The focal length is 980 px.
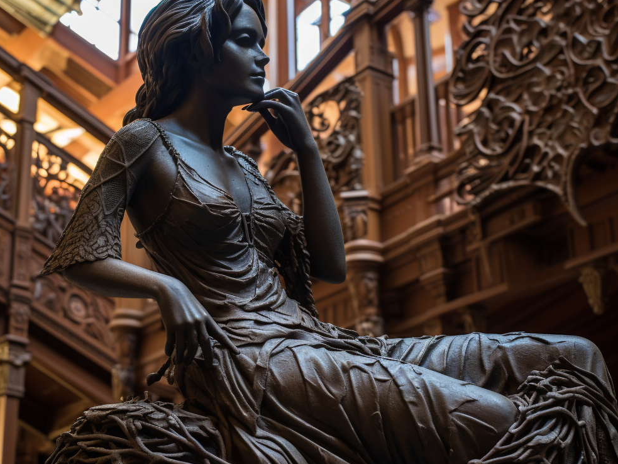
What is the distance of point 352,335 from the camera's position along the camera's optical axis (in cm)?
212

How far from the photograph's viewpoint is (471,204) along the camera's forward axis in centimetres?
499

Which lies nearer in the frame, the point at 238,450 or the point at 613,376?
the point at 238,450

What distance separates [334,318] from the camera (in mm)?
6033

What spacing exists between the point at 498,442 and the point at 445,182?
13.1 feet

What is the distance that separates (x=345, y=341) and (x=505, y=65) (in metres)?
3.36

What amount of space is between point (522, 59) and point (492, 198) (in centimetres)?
71

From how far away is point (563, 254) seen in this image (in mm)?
4890

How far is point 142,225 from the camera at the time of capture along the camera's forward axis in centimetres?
204

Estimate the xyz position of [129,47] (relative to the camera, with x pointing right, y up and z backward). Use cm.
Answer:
(-272, 279, -1487)

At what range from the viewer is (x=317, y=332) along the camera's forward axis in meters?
2.01

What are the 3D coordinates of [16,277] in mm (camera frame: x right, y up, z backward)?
(-2194, -344, -7345)

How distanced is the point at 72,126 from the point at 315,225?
12148 mm

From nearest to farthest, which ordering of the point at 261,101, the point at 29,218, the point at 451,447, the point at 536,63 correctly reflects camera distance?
the point at 451,447 → the point at 261,101 → the point at 536,63 → the point at 29,218

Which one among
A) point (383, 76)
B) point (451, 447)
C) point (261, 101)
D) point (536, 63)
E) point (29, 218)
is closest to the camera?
point (451, 447)

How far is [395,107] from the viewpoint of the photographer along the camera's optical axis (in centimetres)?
623

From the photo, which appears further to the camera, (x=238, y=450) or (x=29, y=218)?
(x=29, y=218)

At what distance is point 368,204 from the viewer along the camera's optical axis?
5.81 m

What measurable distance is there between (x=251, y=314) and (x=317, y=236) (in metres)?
0.33

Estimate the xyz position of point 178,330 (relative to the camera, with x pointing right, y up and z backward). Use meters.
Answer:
(-0.23, -0.18, -1.74)

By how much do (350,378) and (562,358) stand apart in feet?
1.29

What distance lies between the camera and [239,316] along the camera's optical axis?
1.92m
